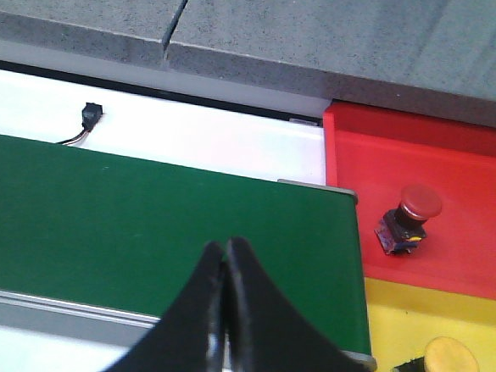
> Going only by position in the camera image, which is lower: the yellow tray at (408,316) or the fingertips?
The yellow tray at (408,316)
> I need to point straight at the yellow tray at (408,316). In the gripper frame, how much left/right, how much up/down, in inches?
6.7 to the right, then 8.1 down
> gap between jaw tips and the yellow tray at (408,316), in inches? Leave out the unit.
13.7
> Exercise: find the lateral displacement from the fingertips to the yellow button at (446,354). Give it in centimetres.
15.5 to the right
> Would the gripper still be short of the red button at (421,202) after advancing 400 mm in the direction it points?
No
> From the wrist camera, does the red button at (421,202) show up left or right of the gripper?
right
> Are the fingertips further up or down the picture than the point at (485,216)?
Down
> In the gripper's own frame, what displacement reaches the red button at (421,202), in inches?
7.2 to the right, then 4.2 down, then 10.2 forward
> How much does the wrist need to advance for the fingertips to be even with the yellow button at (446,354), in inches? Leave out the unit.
5.3
